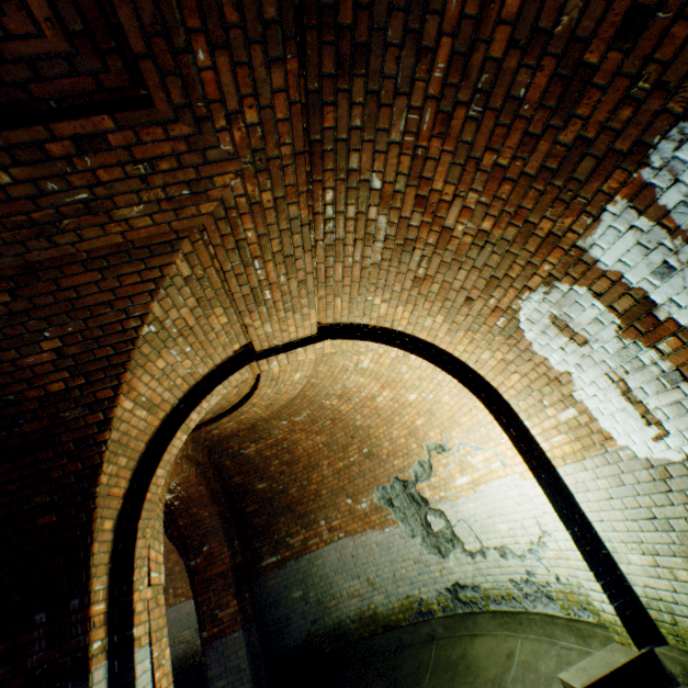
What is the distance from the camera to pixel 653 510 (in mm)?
2815

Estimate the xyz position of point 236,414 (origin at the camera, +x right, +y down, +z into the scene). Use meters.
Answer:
(-1.80, 1.18, 5.89)

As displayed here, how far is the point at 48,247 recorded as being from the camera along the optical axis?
231cm

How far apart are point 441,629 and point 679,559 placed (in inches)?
179

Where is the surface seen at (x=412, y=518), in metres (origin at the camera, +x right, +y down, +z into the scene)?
(1.27, 3.25, 6.55)

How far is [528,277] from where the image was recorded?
9.55ft

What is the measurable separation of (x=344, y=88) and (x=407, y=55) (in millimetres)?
405

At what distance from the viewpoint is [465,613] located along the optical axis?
5.65 m

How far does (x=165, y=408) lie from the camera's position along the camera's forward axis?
389cm

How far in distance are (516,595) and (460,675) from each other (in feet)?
4.59

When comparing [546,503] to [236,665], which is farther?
[236,665]

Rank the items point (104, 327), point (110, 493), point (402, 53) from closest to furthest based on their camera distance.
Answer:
point (402, 53), point (104, 327), point (110, 493)

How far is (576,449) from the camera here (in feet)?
11.1

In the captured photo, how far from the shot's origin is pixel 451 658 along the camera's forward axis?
211 inches

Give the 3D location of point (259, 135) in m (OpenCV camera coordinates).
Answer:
(-0.53, -1.30, 2.18)

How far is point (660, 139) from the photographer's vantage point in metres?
1.82

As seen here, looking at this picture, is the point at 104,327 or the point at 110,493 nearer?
the point at 104,327

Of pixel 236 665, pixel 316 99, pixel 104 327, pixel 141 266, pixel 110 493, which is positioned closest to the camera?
pixel 316 99

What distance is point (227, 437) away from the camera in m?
6.91

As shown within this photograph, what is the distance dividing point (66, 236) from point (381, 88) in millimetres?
2231

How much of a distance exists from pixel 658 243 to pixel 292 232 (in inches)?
97.8

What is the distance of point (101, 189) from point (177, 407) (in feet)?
8.52

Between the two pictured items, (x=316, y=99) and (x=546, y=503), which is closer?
(x=316, y=99)
